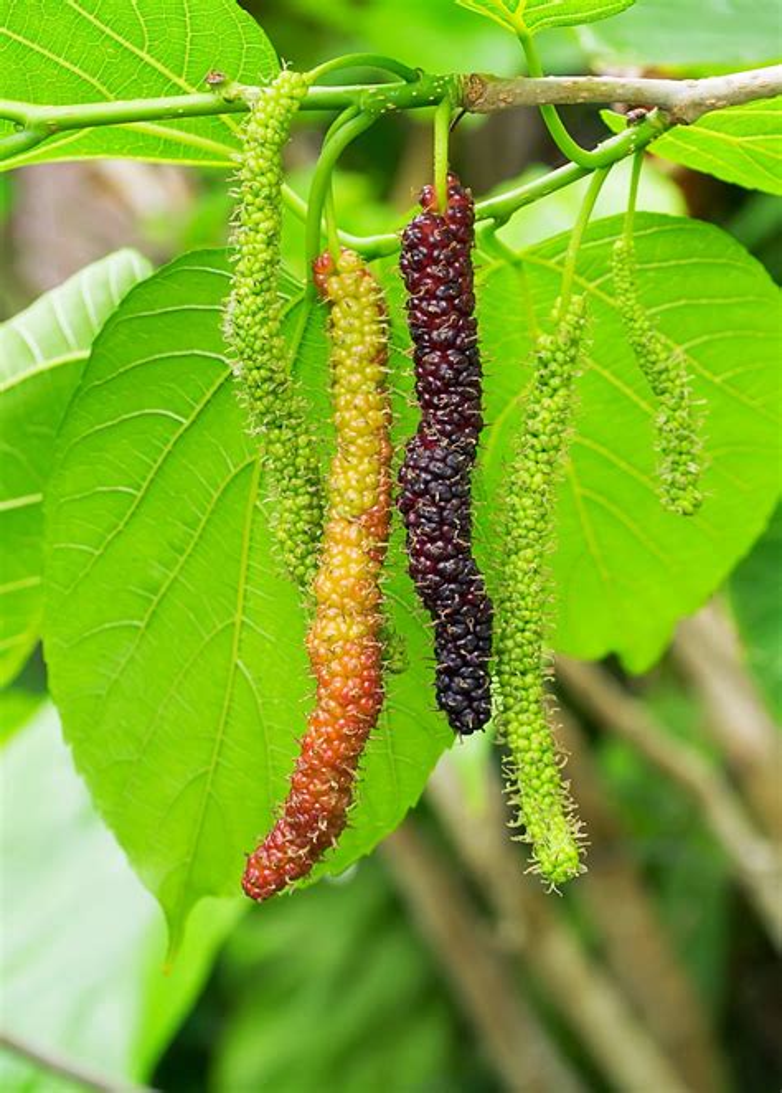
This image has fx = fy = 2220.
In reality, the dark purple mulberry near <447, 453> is 0.4 inches wide.
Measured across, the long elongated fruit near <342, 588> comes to 0.3 inches.
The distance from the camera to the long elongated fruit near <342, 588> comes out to 11.5 inches.
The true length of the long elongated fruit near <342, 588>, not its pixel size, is 3.2 inches.
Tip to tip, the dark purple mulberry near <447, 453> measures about 2.8 inches.
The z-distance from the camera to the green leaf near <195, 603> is 14.0 inches.
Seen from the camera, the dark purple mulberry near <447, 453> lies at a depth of 11.2 inches.
